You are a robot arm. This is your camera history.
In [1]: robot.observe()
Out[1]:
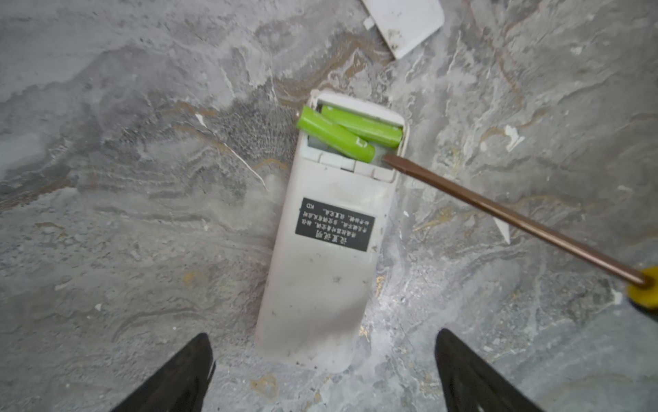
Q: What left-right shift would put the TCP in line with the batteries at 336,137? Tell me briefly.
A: Looks like 8 millimeters right.
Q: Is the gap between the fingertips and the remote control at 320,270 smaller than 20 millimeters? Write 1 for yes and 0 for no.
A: 0
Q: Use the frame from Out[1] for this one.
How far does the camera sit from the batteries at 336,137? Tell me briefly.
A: 110 millimeters or so.
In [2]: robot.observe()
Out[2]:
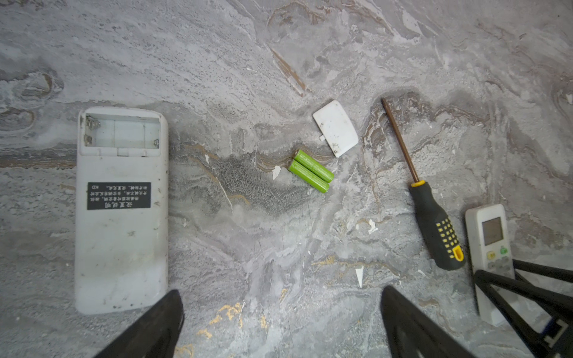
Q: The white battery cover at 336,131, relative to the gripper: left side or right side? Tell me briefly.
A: Looks like right.
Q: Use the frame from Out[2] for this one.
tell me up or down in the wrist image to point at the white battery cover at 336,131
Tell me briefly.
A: Up, toward the white battery cover at 336,131.
